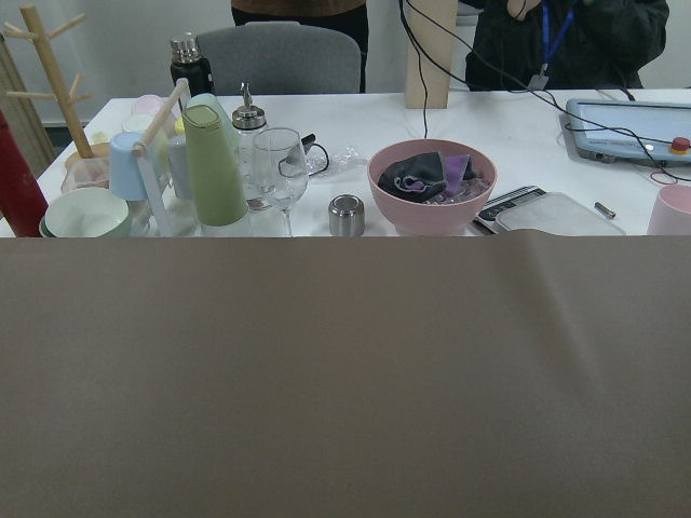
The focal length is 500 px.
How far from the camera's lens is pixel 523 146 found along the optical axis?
101.5 centimetres

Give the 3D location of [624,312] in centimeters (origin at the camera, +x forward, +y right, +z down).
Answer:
(53.3, 29.6, 5.4)

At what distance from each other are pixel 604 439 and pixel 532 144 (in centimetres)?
73.0

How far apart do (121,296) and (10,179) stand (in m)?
0.322

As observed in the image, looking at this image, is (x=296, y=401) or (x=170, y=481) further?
(x=296, y=401)

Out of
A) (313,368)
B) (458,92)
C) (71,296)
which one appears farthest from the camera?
(458,92)

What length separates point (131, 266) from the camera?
0.610 m

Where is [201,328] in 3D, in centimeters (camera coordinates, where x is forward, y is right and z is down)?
(53.3, -15.4, 7.1)

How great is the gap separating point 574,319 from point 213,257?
419 millimetres

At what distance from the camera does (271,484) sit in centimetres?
40.5

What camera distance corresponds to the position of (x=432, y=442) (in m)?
0.428

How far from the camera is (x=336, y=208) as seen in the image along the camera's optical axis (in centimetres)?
77.7

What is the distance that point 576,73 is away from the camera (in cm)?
135.4

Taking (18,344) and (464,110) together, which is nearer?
(18,344)

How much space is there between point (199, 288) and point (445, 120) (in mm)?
743

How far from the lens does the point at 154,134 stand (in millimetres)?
734

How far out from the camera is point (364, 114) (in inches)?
44.76

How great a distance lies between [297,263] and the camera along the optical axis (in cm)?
60.6

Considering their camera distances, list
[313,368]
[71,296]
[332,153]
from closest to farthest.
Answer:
[313,368], [71,296], [332,153]

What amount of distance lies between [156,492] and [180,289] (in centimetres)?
23.6

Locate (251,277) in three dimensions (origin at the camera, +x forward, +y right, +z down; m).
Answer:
(0.590, -0.112, 0.019)

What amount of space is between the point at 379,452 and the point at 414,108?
35.67 inches

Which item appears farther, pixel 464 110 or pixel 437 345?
pixel 464 110
